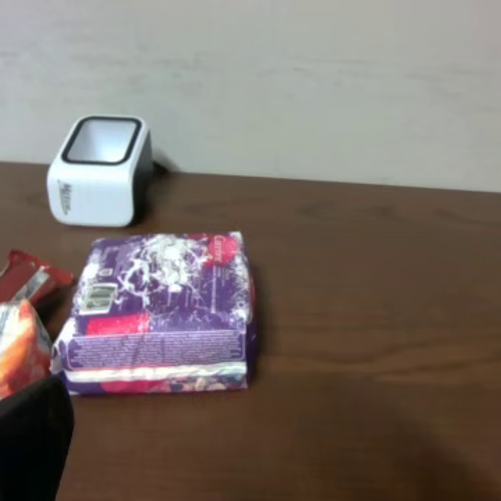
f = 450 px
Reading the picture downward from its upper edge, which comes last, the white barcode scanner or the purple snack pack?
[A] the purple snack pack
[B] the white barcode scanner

A

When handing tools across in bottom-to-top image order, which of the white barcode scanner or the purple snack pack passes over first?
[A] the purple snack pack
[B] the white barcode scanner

A

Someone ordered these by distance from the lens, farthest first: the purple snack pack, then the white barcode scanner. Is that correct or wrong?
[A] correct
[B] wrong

B

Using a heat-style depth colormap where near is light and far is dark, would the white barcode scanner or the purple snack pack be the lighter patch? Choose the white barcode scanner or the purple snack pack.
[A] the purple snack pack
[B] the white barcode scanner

A

